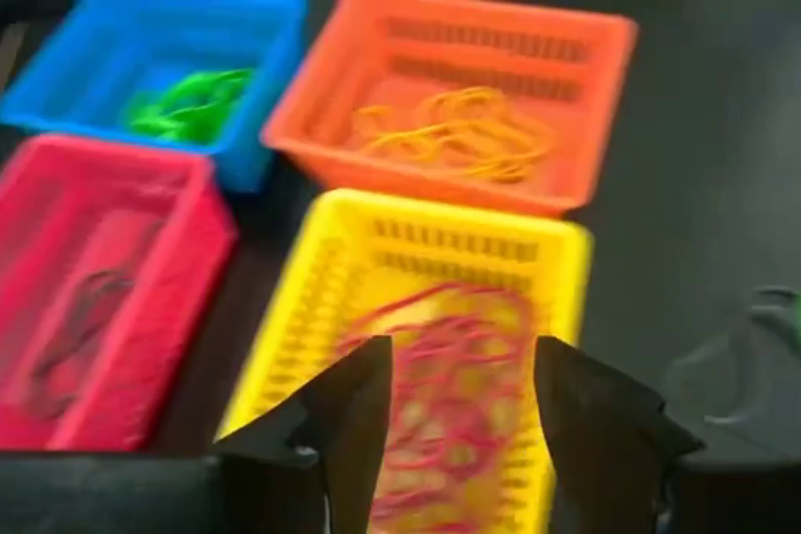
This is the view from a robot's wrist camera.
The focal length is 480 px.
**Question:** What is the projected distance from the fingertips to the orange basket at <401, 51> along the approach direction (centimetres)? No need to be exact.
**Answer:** Roughly 22 centimetres.

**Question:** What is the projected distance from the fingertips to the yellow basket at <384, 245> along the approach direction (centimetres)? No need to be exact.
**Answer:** Roughly 13 centimetres.

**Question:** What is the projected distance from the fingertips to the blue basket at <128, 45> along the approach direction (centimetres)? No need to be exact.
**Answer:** Roughly 26 centimetres.

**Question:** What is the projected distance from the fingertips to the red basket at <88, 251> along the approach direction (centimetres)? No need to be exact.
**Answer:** Roughly 18 centimetres.

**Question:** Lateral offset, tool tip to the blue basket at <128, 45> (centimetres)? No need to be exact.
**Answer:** Left 22 centimetres.

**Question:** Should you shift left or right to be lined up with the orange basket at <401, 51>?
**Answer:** Left.

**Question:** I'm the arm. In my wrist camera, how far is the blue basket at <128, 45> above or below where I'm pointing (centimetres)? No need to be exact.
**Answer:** Up 9 centimetres.

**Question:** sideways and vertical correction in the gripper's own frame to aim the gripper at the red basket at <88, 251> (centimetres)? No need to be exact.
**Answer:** Left 21 centimetres; down 3 centimetres.

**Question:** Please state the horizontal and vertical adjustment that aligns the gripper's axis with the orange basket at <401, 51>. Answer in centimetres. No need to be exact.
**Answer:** Left 3 centimetres; up 8 centimetres.

